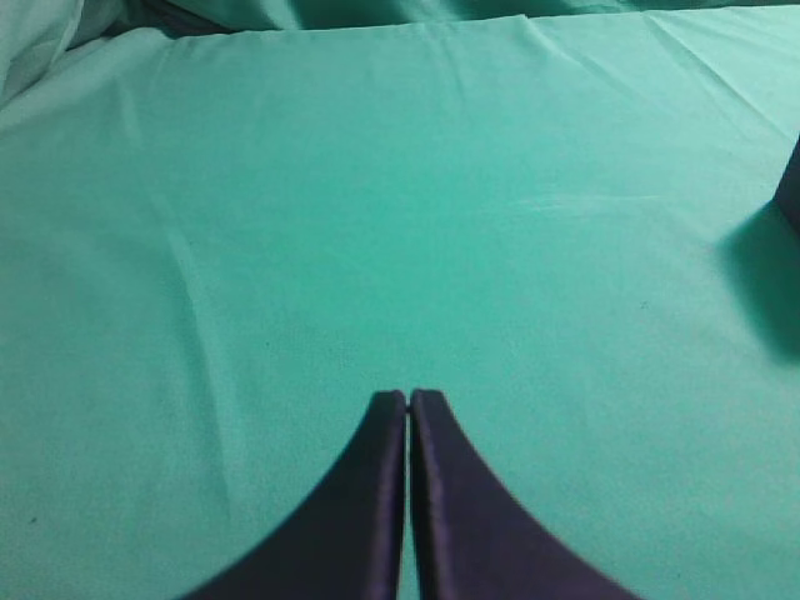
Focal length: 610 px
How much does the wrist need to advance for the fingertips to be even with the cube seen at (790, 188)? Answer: Around 0.256 m
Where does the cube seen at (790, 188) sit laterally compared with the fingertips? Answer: Right: 0.223 m
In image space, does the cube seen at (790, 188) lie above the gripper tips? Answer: Yes
